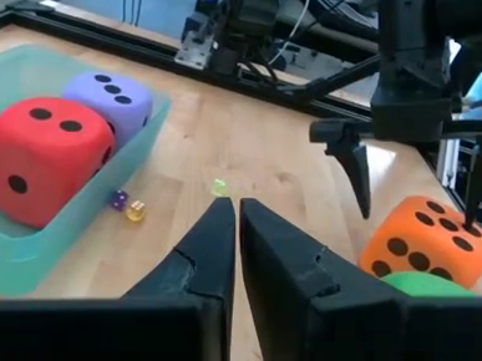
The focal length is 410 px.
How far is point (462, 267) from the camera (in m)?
0.313
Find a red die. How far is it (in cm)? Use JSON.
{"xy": [50, 141], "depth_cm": 29.4}
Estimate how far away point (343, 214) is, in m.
0.462
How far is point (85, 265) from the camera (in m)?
0.312
